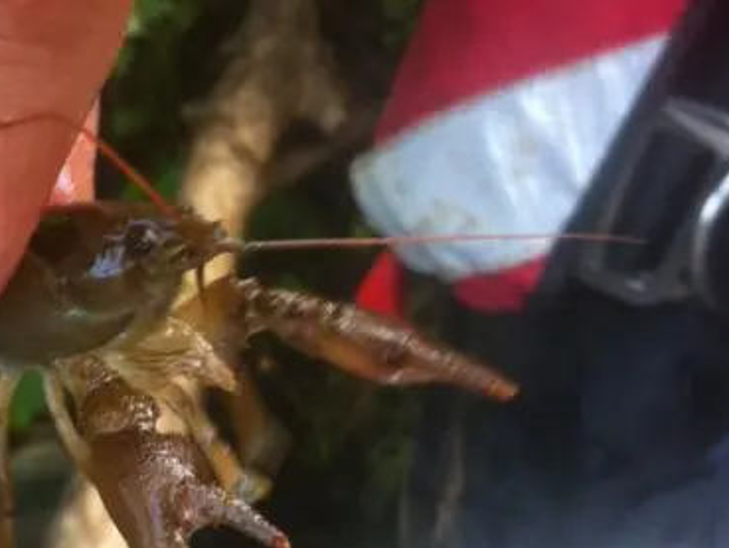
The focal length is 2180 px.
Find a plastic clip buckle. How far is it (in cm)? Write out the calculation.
Pixel: (674, 208)
Endpoints: (615, 297), (716, 109)
Size in the image = √((716 - 615)² + (297 - 109)²) = 213 px
Physical size ≈ 4.2 cm
Distance = focal length · physical size / size in the image = 2180 · 4.2 / 213 = 43.0 cm
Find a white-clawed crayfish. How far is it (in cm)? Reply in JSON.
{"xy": [123, 372], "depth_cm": 33.3}
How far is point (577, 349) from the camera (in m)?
0.456
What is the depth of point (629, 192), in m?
0.432
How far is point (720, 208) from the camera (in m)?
0.414
